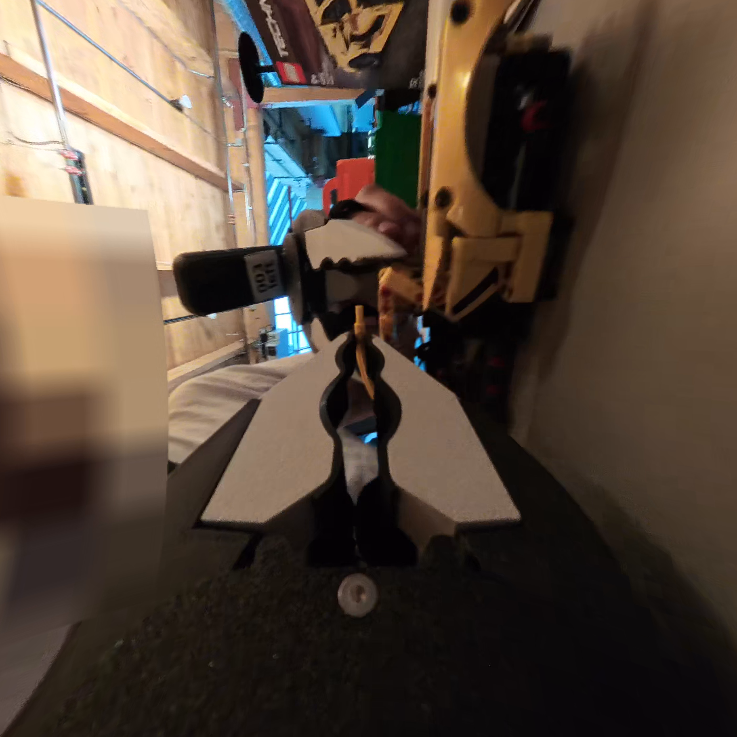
<question>The point at [514, 354] — depth (mm)?</question>
<answer>Approximately 155 mm.</answer>
<question>I'm checking: the point at [556, 123] further than 270 mm from the camera? (Y/N)</question>
<answer>N.</answer>
<question>What distance separates the point at [388, 65] from the point at [716, 157] (mm)?</question>
<answer>Approximately 591 mm.</answer>
<question>How far apart, point to point, are the point at [356, 206] and the point at [591, 274] (mm)?</question>
<answer>Approximately 155 mm.</answer>
<question>Does the point at [356, 206] lie farther from the camera than the point at [388, 65]? (Y/N)</question>
<answer>N.</answer>
<question>Which is nearer to the camera, would you say: the point at [591, 274] or the point at [716, 157]?</question>
<answer>The point at [716, 157].</answer>
<question>How far is the point at [514, 354] to the point at [556, 123] (mm)?</question>
<answer>Approximately 88 mm.</answer>
